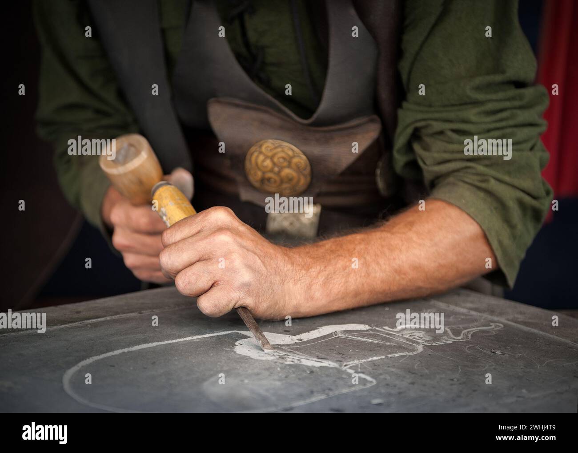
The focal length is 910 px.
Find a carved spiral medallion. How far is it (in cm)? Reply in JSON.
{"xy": [277, 167], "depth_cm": 105.7}
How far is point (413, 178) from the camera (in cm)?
108.2
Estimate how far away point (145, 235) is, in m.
1.104
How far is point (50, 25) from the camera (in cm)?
120.2
